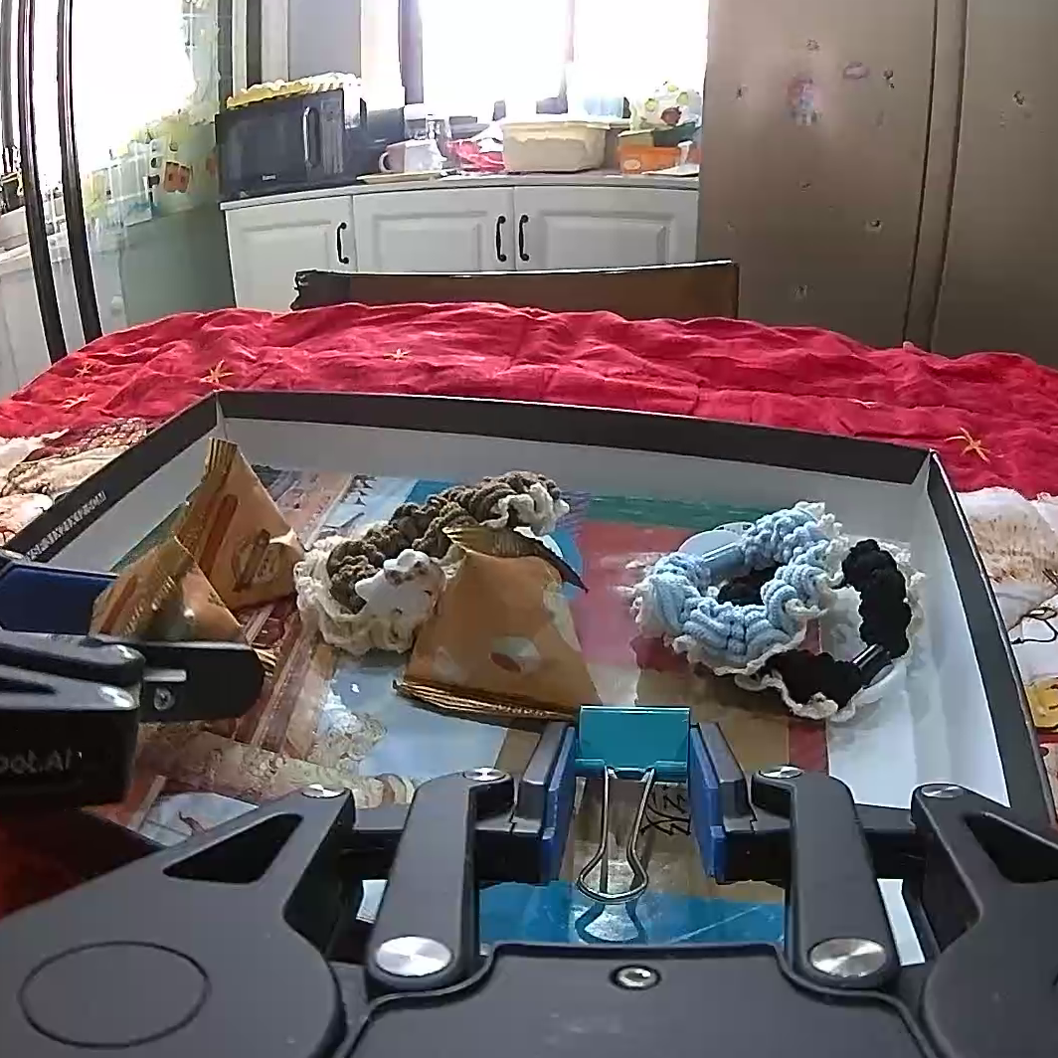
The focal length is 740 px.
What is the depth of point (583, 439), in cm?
28.5
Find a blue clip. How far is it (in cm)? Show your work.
Pixel: (624, 741)
Endpoints: (632, 777), (634, 707)
Size in pixels = √((634 - 632)² + (777 - 707)²) = 70 px
Actual size ≈ 1.4 cm
Depth = focal length · actual size / size in pixels = 740 · 1.4 / 70 = 14.8 cm
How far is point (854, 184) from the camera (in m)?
1.12
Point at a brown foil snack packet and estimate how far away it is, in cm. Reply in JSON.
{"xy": [232, 525], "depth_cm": 21.1}
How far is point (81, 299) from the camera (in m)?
1.38
